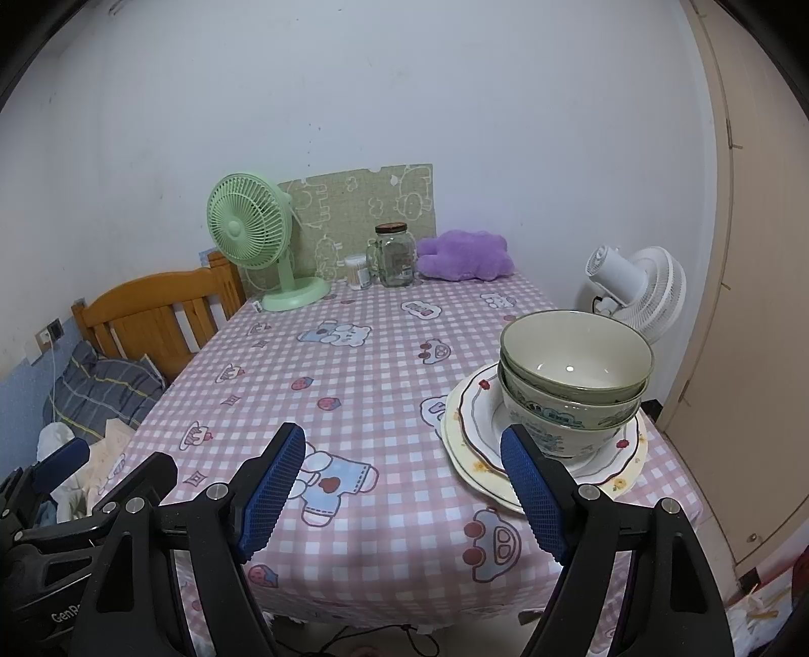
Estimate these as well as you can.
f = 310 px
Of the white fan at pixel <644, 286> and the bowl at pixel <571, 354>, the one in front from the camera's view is the bowl.
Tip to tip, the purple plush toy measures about 21.6 centimetres.
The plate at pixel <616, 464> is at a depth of 19.8 centimetres.
